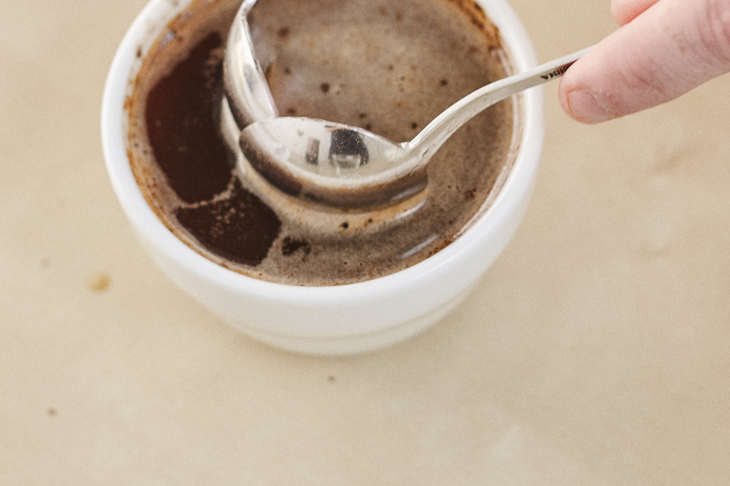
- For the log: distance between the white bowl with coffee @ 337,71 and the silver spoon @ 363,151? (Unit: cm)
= 4
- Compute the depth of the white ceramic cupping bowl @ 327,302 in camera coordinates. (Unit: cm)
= 33
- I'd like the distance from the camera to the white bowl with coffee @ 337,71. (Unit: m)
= 0.39
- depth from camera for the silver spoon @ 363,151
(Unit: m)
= 0.35
